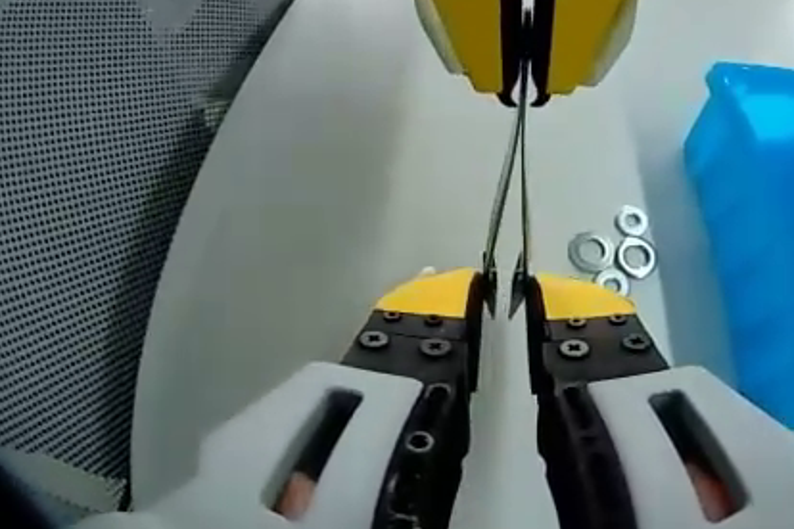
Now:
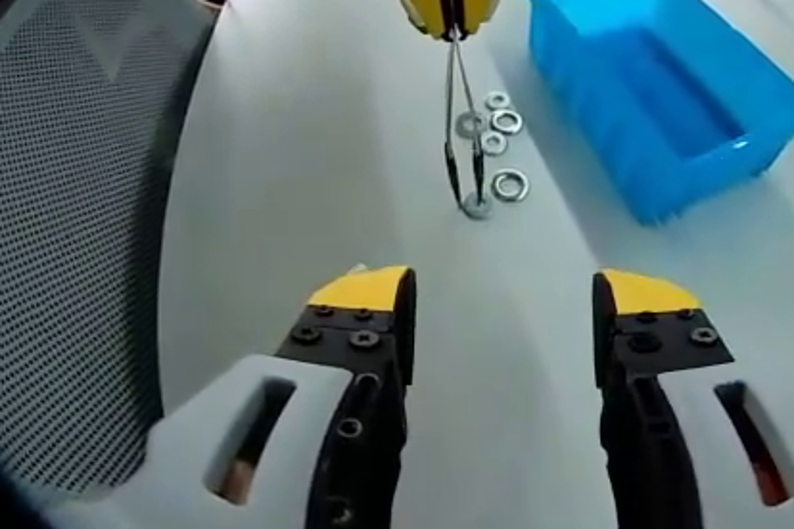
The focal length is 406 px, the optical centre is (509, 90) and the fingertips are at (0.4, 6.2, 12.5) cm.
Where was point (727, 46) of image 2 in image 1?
out of view
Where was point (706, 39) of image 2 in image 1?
out of view
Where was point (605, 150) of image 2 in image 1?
[744, 334]
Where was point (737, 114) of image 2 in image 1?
out of view
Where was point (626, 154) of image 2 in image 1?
[771, 356]
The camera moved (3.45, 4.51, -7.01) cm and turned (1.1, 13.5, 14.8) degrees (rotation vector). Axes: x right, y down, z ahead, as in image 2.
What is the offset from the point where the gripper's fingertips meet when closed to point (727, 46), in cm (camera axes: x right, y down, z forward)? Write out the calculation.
In image 1: out of view, so can't triangulate
Depth by eye ~ 24.2 cm
Right of the camera ~ 14.6 cm
Down from the camera ~ -2.9 cm
Offset = (right, down, depth) - fingertips = (14.6, -2.9, 24.2) - (0.4, 6.2, 12.5) = (14.2, -9.1, 11.7) cm
Would closing now pinch that exact spot? no
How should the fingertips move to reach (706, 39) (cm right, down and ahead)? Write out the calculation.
In image 1: out of view, so can't triangulate
Depth by eye ~ 25.9 cm
Right of the camera ~ 13.9 cm
Down from the camera ~ -3.6 cm
Offset = (right, down, depth) - fingertips = (13.9, -3.6, 25.9) - (0.4, 6.2, 12.5) = (13.5, -9.8, 13.4) cm
Would closing now pinch that exact spot? no
